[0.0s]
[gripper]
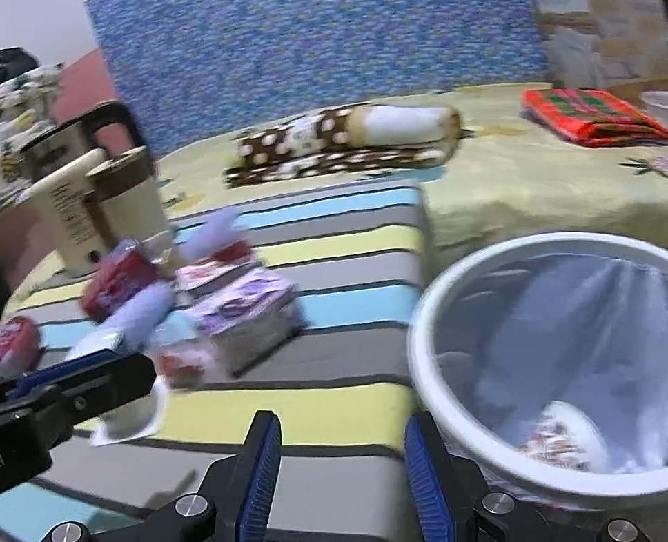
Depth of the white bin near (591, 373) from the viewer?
About 32 centimetres.

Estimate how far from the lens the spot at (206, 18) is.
About 135 centimetres.

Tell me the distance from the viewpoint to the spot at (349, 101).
About 148 centimetres.

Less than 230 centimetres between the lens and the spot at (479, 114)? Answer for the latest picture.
Yes.

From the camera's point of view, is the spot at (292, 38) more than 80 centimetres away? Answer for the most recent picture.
Yes.

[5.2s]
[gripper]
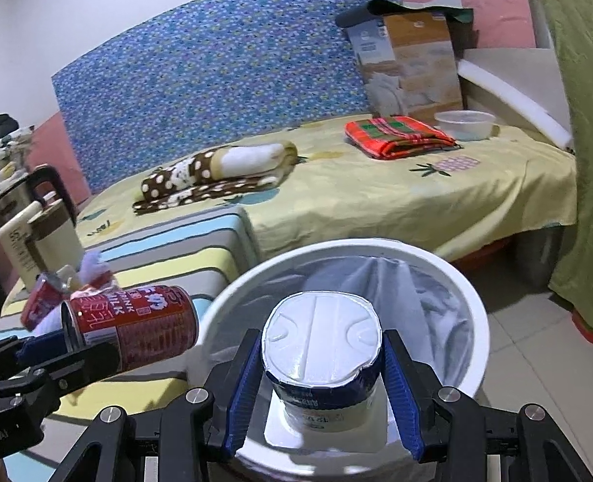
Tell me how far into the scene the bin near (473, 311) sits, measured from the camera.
About 20 centimetres.

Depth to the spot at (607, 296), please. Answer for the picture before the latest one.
About 30 centimetres.

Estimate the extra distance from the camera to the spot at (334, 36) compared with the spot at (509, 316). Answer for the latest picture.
About 52 centimetres.

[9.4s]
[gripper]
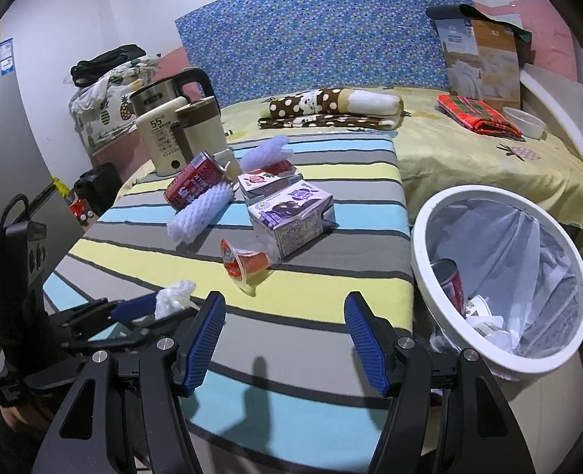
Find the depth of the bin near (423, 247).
About 19 centimetres.

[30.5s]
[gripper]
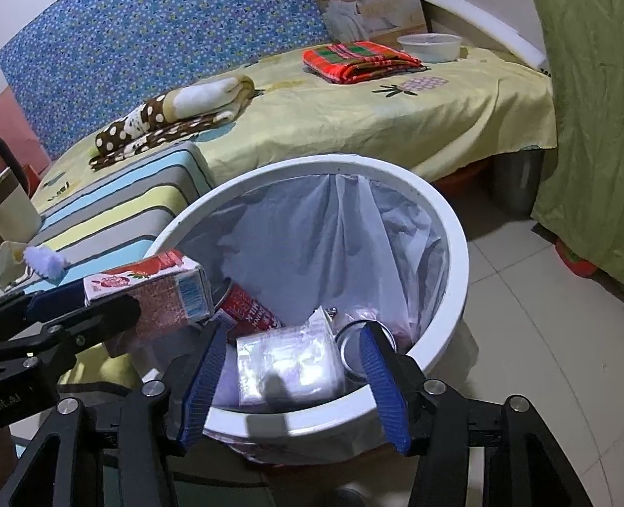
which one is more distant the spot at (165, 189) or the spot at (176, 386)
The spot at (165, 189).

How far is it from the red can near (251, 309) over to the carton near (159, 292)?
About 12 centimetres.

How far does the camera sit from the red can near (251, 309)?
About 26 centimetres.

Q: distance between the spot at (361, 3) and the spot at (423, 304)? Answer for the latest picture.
About 110 centimetres.

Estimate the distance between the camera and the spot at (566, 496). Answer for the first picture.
About 15 centimetres.

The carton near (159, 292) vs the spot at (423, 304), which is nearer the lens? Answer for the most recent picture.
The carton near (159, 292).

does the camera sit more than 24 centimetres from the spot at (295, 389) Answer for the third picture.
No.

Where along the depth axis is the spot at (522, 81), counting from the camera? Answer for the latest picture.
About 53 centimetres.

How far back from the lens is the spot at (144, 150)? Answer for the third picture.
About 102 centimetres.

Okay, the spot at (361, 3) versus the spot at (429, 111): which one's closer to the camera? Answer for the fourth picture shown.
The spot at (429, 111).

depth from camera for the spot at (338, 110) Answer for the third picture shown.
About 70 centimetres.

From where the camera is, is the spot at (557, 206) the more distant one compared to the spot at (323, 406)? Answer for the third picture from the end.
Yes.

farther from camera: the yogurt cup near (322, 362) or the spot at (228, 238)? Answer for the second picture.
The spot at (228, 238).

